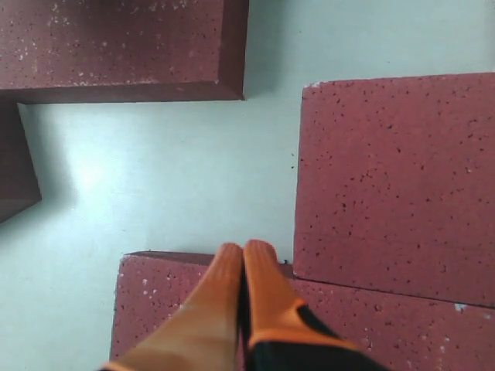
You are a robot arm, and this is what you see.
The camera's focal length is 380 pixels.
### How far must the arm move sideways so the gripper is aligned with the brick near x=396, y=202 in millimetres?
Right: 83 millimeters.

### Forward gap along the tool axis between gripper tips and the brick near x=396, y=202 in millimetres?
86 millimeters.

